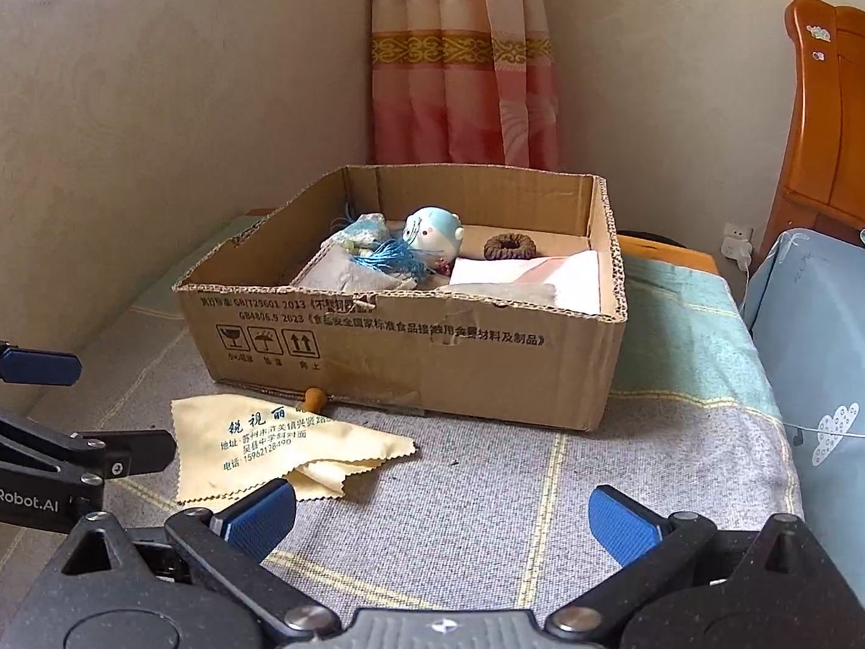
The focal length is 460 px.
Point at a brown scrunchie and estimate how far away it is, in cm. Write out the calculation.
Location: (505, 246)
Edge pixels: (484, 246), (535, 245)
Size in the image = sqrt((535 - 484)^2 + (246 - 245)^2) = 51 px
Physical size ≈ 4.1 cm
Depth = focal length * physical size / size in the image = 460 * 4.1 / 51 = 37.0 cm
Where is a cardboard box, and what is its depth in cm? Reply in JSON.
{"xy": [420, 351], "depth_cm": 22.3}
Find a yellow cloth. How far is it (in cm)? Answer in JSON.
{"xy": [236, 442], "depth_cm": 23.3}
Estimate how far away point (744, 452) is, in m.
0.215
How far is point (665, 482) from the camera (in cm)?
21.2
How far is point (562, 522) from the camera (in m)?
0.204
